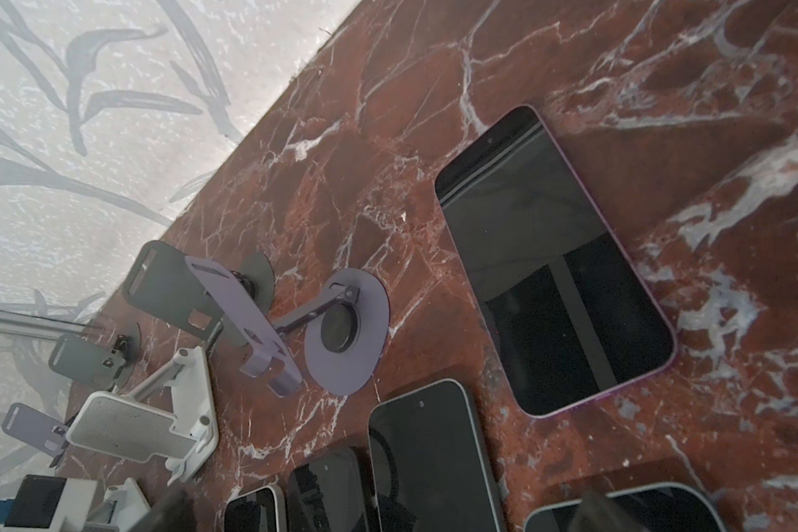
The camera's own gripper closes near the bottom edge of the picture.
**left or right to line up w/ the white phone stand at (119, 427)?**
Left

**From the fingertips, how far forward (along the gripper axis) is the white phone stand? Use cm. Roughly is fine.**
19 cm

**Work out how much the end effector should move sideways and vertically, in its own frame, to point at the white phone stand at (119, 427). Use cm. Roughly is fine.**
Left by 22 cm, down by 17 cm

